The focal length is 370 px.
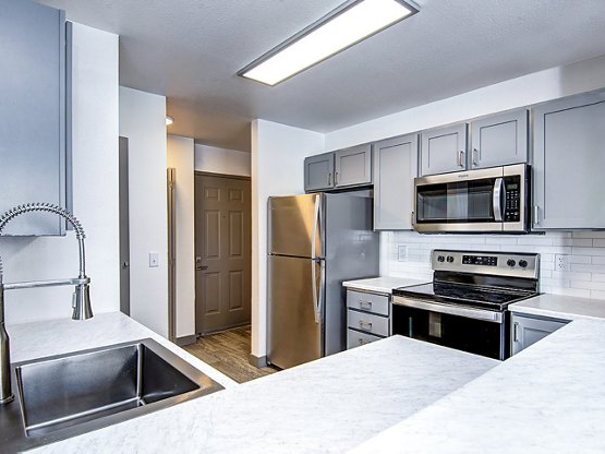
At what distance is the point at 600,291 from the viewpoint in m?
2.28

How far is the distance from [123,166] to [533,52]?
8.82ft

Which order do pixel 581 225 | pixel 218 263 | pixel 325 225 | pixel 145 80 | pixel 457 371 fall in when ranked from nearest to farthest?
pixel 457 371 → pixel 581 225 → pixel 145 80 → pixel 325 225 → pixel 218 263

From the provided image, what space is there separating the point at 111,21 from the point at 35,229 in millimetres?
1138

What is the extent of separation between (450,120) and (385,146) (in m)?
0.54

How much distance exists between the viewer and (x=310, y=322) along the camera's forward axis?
314cm

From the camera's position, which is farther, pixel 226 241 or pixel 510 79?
pixel 226 241

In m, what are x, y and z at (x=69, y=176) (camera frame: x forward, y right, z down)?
(1.45, -0.91, -0.20)

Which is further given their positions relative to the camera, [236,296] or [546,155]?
[236,296]

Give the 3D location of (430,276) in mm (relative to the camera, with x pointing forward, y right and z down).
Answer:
(3149, 1074, 418)

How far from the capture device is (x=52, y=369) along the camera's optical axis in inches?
47.2

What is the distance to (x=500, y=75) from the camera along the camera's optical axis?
255cm

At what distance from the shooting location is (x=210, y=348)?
4.13 metres

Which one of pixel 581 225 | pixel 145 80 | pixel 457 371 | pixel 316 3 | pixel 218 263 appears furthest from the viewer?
pixel 218 263

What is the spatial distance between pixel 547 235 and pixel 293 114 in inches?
87.1

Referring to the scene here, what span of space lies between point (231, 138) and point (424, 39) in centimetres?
268

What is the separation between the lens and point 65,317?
1756 millimetres

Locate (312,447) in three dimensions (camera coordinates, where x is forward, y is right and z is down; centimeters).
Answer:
(67, 2, 39)

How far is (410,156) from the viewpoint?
2960mm

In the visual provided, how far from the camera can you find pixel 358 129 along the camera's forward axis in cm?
373

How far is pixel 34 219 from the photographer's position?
4.45ft

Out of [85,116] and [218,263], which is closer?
[85,116]

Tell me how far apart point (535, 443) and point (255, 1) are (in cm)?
185
